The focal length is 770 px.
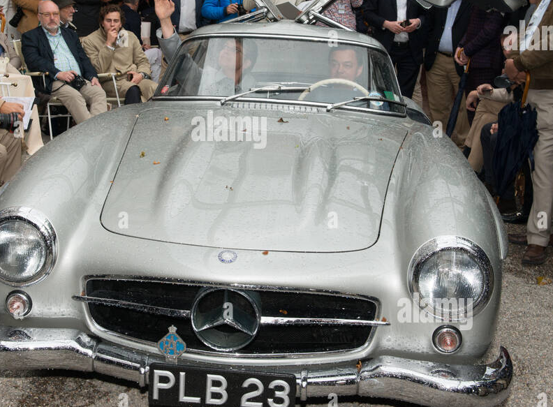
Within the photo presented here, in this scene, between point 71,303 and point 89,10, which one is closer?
point 71,303

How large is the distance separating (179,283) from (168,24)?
4669mm

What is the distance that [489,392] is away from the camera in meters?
3.00

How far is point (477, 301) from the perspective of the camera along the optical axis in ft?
9.74

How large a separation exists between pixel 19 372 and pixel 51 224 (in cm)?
92

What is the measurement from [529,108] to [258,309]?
3.68 metres

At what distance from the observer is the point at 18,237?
9.94 ft

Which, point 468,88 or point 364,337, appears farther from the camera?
point 468,88

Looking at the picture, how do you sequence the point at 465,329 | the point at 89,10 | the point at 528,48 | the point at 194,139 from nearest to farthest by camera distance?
the point at 465,329, the point at 194,139, the point at 528,48, the point at 89,10

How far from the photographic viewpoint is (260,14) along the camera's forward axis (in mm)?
4956

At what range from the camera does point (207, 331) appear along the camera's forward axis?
3.01 m

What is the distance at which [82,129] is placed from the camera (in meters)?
4.00

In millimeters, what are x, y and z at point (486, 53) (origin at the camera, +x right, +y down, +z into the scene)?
(1982, -1423, 7395)

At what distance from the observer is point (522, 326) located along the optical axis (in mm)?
4713

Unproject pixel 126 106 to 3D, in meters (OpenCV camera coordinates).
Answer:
(-0.91, -0.58, 4.60)

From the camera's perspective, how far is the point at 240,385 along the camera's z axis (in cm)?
284

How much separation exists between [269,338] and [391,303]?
493 millimetres

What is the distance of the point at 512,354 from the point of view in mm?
4287

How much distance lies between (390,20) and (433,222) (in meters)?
5.92

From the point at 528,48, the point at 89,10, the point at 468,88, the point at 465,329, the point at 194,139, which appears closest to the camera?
the point at 465,329

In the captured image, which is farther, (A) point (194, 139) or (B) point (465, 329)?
(A) point (194, 139)

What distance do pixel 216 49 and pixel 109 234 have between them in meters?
1.84

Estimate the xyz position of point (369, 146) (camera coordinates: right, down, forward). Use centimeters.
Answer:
(45, -28, 381)
